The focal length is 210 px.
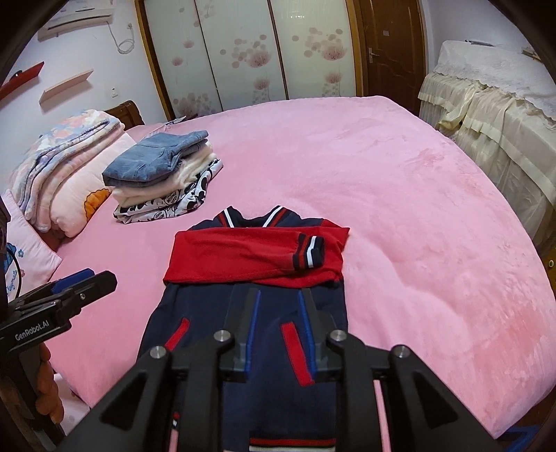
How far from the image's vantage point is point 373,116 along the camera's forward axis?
2.580 ft

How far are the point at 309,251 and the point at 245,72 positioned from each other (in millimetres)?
2016

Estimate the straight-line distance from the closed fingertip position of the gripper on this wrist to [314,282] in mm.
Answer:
170

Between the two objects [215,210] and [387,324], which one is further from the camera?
[215,210]

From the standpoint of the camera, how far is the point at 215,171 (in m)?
0.59

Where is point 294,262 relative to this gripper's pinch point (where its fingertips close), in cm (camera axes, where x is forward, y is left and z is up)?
(17.4, -2.2, 0.3)

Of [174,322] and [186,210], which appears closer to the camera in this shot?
[174,322]

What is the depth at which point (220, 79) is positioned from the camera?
5.176 feet

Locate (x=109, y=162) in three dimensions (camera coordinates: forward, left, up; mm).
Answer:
(692, 772, 351)

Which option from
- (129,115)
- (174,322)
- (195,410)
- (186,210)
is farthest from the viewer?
(129,115)

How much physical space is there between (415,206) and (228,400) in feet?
1.51

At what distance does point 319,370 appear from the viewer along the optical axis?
63 millimetres

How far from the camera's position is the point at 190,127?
3.807 ft

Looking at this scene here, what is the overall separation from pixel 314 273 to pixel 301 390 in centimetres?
16.1

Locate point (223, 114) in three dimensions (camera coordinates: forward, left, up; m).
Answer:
(1.230, 0.376, 0.848)

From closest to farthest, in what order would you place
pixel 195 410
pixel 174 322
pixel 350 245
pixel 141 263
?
pixel 195 410 → pixel 174 322 → pixel 350 245 → pixel 141 263

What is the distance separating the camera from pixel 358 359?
62 mm

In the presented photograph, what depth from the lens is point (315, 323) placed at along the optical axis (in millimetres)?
85

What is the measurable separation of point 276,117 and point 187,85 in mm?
1549

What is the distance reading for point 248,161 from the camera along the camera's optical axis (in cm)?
61.3

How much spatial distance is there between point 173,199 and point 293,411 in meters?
0.51

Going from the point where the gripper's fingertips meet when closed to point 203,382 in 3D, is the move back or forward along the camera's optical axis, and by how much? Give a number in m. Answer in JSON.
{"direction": "back", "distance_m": 0.077}

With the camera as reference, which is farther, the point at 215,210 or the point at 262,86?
the point at 262,86

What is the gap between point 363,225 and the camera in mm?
365

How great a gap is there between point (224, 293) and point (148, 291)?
164mm

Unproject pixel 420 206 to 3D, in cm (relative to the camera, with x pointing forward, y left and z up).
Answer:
(36.4, -29.3, 6.8)

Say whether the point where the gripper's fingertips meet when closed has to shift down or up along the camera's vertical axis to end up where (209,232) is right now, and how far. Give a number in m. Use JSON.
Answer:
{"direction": "up", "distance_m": 0.048}
